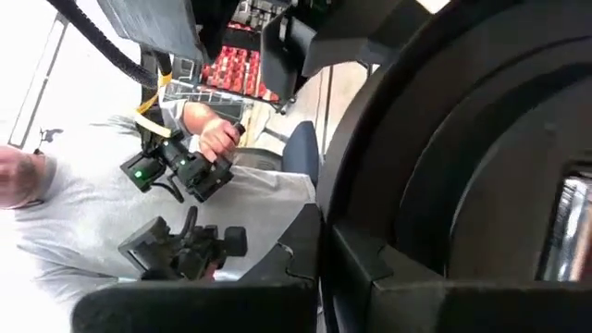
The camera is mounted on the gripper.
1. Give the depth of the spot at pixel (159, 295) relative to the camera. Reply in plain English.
Relative to the camera, the spot at pixel (159, 295) sits at a depth of 3.4 cm.
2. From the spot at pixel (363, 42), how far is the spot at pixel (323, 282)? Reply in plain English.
As the crow flies, the spot at pixel (363, 42) to the spot at pixel (323, 282) is 10.3 cm.
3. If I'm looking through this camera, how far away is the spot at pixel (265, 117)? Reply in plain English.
Seen from the camera, the spot at pixel (265, 117) lies at a depth of 399.4 cm.
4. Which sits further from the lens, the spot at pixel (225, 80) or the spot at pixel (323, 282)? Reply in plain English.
Out of the spot at pixel (323, 282) and the spot at pixel (225, 80), the one further from the camera is the spot at pixel (225, 80).
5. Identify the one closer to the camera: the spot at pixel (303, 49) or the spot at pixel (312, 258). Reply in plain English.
Measured from the camera, the closer of the spot at pixel (303, 49) and the spot at pixel (312, 258) is the spot at pixel (312, 258).
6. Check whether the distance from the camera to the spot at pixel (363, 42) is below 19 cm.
Yes
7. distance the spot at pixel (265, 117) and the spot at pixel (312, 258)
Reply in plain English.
The real-world distance between the spot at pixel (265, 117) and the spot at pixel (312, 258) is approximately 400.3 cm.
